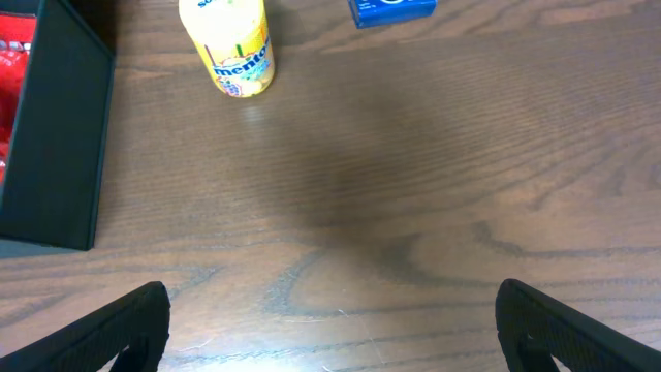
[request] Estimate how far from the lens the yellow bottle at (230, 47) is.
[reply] 0.230 m
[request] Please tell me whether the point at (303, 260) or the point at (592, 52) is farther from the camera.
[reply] the point at (592, 52)
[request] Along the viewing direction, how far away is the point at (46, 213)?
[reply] 0.215 m
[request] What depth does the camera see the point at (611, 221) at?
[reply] 0.275 m
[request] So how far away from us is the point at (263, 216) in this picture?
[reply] 0.270 m
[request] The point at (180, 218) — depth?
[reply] 0.267 m
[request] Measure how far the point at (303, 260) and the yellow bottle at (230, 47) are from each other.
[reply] 0.164 m
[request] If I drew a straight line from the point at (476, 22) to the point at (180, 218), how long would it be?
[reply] 0.331 m
